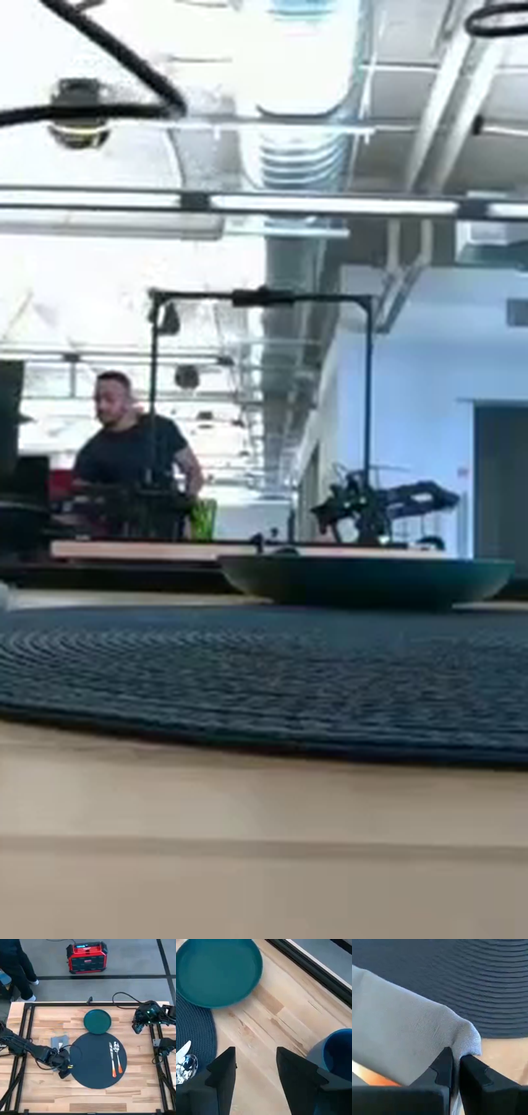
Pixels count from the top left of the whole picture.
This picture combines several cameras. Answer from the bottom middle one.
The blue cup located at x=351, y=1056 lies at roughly 26.8 cm from the camera.
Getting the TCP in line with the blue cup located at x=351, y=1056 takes 17.4 cm to the right and 8.5 cm down.
